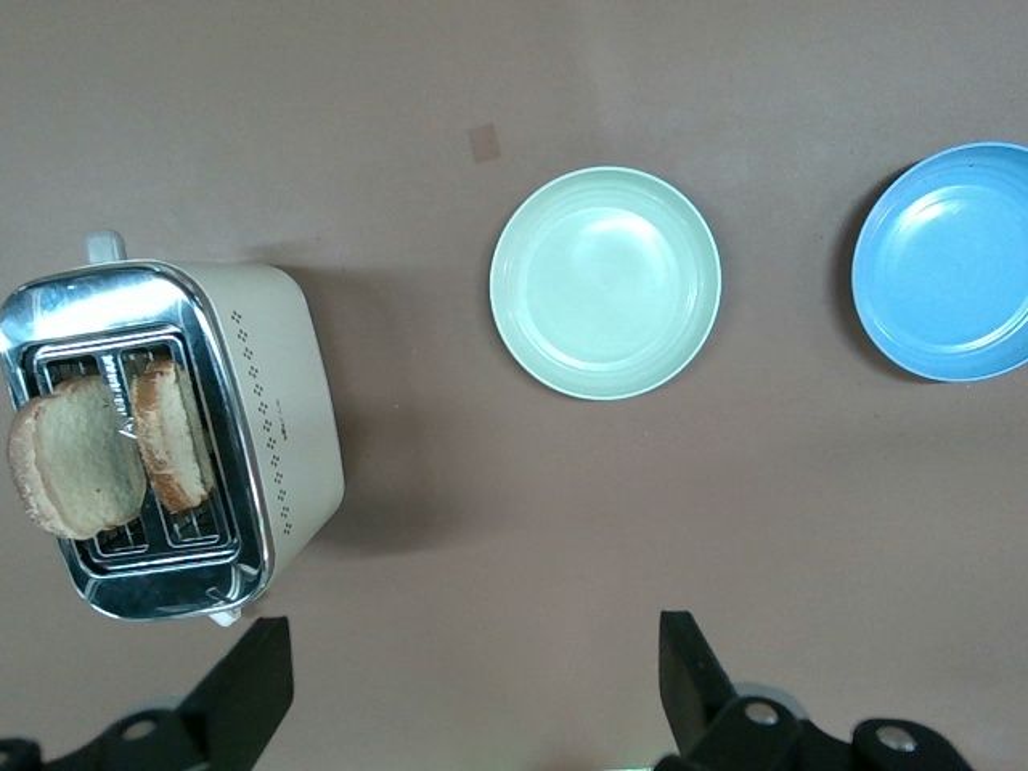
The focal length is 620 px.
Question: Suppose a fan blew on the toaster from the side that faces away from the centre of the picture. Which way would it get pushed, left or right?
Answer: Right

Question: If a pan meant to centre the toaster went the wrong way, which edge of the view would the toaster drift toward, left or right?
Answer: Left

